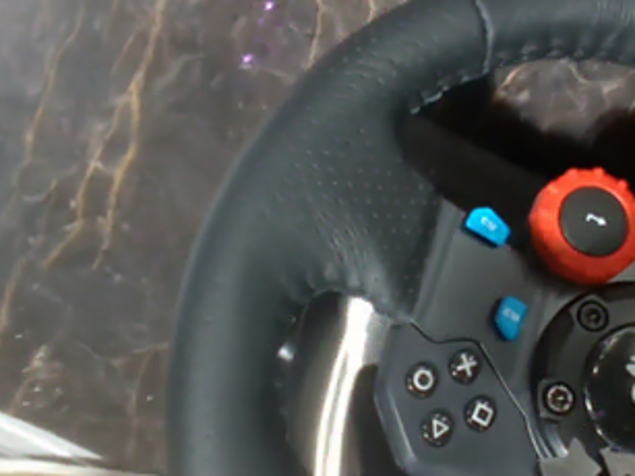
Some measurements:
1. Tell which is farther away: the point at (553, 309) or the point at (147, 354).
point at (147, 354)
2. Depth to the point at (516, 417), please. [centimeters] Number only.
26.8
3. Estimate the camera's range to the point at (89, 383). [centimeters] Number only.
54.2
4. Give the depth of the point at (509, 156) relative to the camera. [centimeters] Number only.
42.2
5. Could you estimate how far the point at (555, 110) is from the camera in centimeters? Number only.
41.0
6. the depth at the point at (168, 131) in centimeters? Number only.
46.4
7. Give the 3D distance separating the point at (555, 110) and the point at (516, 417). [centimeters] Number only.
18.6
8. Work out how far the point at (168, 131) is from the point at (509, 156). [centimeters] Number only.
16.4
